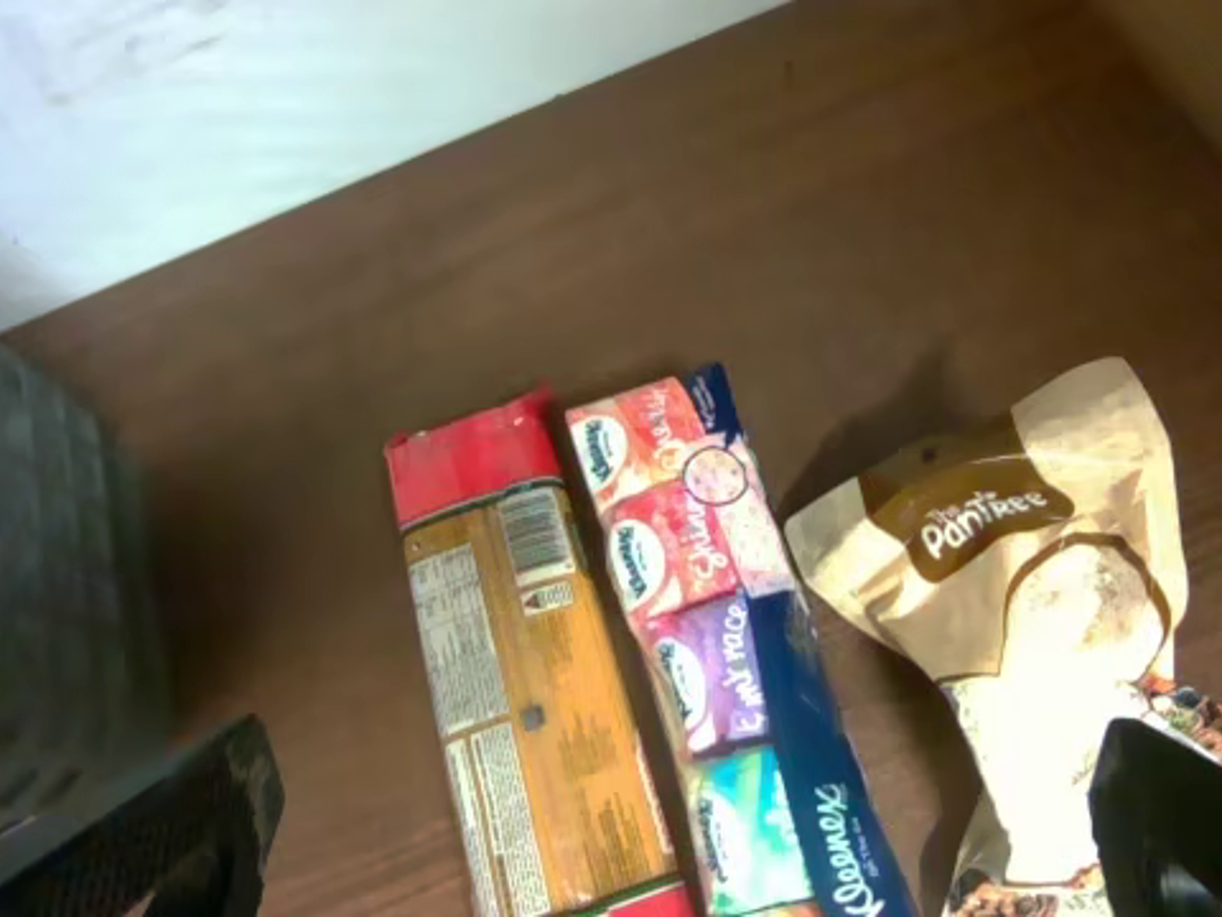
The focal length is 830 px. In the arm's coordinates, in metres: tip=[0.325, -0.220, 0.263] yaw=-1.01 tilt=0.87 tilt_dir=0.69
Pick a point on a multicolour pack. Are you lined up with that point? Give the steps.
Multicolour pack: at (793, 849)
Spot straight below the gripper: (780, 813)
Error right in the picture ≈ 0.004 m
Error up in the picture ≈ -0.011 m
Picture right, in the arm's axes = (cos(yaw), sin(yaw)) = (cos(-1.01), sin(-1.01)) = (0.532, -0.847)
Picture up, in the arm's axes = (-sin(yaw), cos(yaw)) = (0.847, 0.532)
Move = error right · picture right + error up · picture up = 0.004 · (0.532, -0.847) + (-0.011) · (0.847, 0.532) = (-0.007, -0.009) m
New position = tip + move = (0.325, -0.220) + (-0.007, -0.009) = (0.318, -0.229) m
Length of the move = √((-0.007)² + (-0.009)²) = 0.011 m
Lined up (within 0.02 m)? 0.011 < 0.02, so yes
